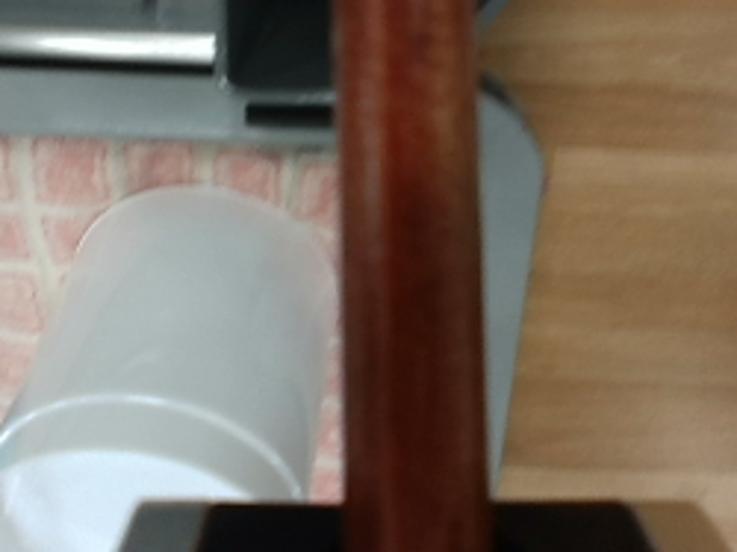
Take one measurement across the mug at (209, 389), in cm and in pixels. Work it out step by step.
Physical size ≈ 6.4 cm
Edges: (33, 358), (321, 410)
Size in the image = √((321 − 33)² + (410 − 358)²) = 293 px
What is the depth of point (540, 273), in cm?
35.7
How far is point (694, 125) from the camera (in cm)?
32.6
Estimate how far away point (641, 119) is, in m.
0.33
